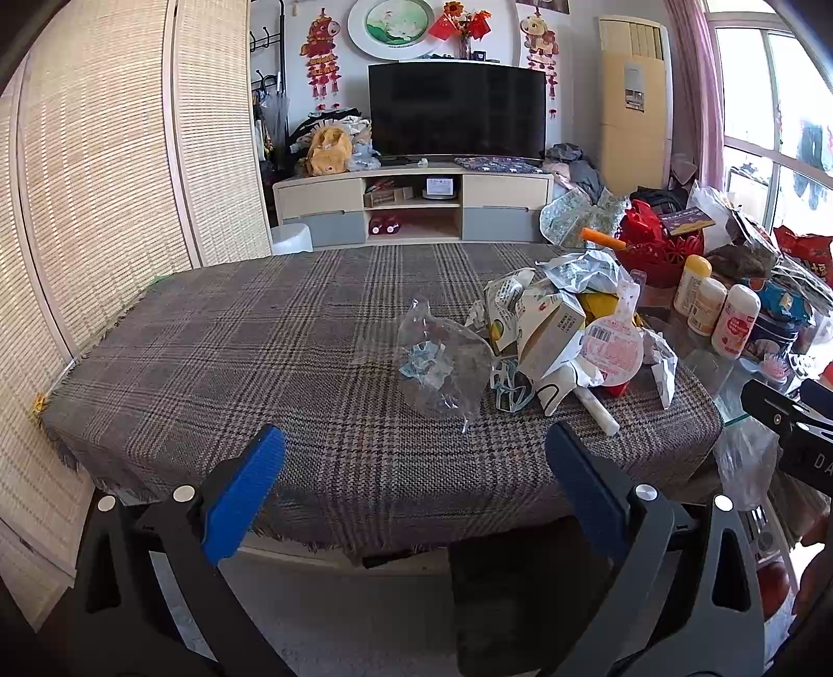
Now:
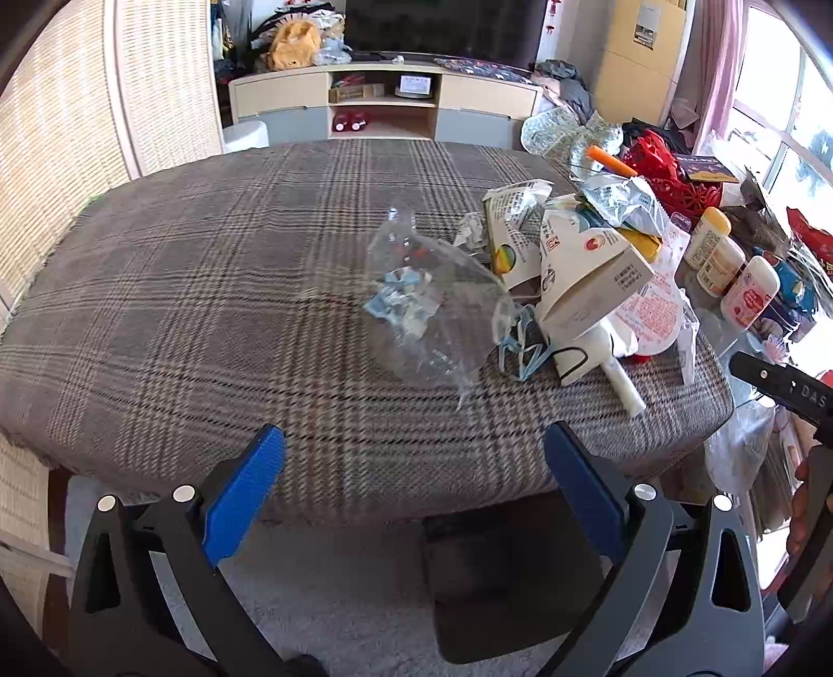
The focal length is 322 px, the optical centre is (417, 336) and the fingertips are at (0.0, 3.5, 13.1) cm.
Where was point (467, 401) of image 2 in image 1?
[471, 428]
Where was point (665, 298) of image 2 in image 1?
[625, 339]
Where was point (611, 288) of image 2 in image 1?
[557, 333]
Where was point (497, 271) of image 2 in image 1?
[492, 339]
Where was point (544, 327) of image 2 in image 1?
[525, 373]
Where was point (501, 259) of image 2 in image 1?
[494, 330]
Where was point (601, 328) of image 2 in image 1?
[568, 367]
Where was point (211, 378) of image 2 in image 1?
[285, 415]
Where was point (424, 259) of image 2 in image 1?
[438, 334]
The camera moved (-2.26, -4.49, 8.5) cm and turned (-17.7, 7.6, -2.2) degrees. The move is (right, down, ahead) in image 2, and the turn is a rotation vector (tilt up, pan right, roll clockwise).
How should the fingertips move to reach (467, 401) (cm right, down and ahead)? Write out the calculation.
In image 1: (471, 428)
Lens distortion: small
With the camera's turn undone = (471, 428) rotated by (17.7, -7.6, 2.2) degrees = (425, 327)
Parallax in y = 327 - 401 = -74 px
Pixels from centre = 327 - 336 = -9 px
Depth = (focal length * move down - pixels from centre * move ahead) / parallax = (322 * (-4.49) - (-9) * 8.5) / (-74) = (-1445.78 - (-76.5)) / (-74) = -1369.28 / (-74) = 18.5 cm
Right of the camera = (x - centre x) * depth / focal length = (467 - 417) * 18.5 / 322 = 2.9 cm
Down from the camera = (y - centre y) * depth / focal length = (401 - 336) * 18.5 / 322 = 3.7 cm
From the fingertips = (right, down, depth) - fingertips = (2.9, 3.7, 18.5) - (0.0, 3.5, 13.1) = (2.9, 0.2, 5.4) cm
Between the fingers? no
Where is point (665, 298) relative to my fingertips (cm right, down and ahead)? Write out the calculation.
In image 1: (625, 339)
Lens distortion: too large to triangulate
Estimated depth: about 18.9 cm
Right of the camera: about 18.7 cm
Down from the camera: about -2.9 cm
From the fingertips = (right, down, depth) - fingertips = (18.7, -2.9, 18.9) - (0.0, 3.5, 13.1) = (18.7, -6.4, 5.8) cm
Between the fingers? no
